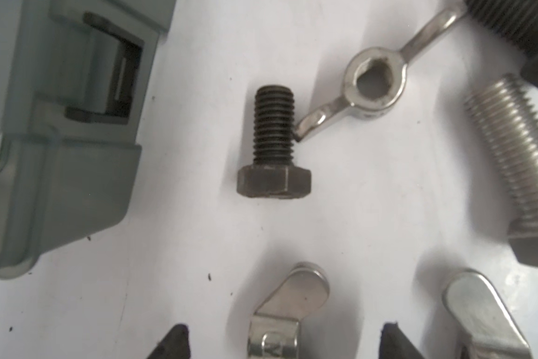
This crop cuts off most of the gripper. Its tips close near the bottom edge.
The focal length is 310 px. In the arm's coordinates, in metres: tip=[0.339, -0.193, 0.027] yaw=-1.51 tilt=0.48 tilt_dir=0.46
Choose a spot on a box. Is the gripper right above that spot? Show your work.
Box: at (75, 183)
Spot straight below the gripper: (289, 327)
Gap right in the image: about -0.055 m
Gap up in the image: about 0.046 m
Image right, in the arm's axes = (cos(yaw), sin(yaw)) = (cos(-1.51), sin(-1.51)) = (0.061, -0.998)
Image up, in the arm's axes = (-sin(yaw), cos(yaw)) = (0.998, 0.061)
Move = gap right * image right + gap up * image up = -0.055 * (0.061, -0.998) + 0.046 * (0.998, 0.061) = (0.043, 0.058) m
Target = tip + move = (0.339, -0.193) + (0.043, 0.058) = (0.382, -0.135) m
Length of the move = sqrt(0.043^2 + 0.058^2) = 0.072 m
Lined up (within 0.02 m)? 0.072 >= 0.02, so no
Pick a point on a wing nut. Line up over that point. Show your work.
Wing nut: at (288, 358)
Spot straight below the gripper: (289, 327)
Gap right in the image: about 0.001 m
Gap up in the image: about -0.008 m
Image right, in the arm's axes = (cos(yaw), sin(yaw)) = (cos(-1.51), sin(-1.51)) = (0.061, -0.998)
Image up, in the arm's axes = (-sin(yaw), cos(yaw)) = (0.998, 0.061)
Move = gap right * image right + gap up * image up = 0.001 * (0.061, -0.998) + (-0.008) * (0.998, 0.061) = (-0.008, -0.001) m
Target = tip + move = (0.339, -0.193) + (-0.008, -0.001) = (0.331, -0.194) m
Length of the move = sqrt((-0.008)^2 + (-0.001)^2) = 0.008 m
Lined up before moving (within 0.02 m)? 0.008 < 0.02, so yes
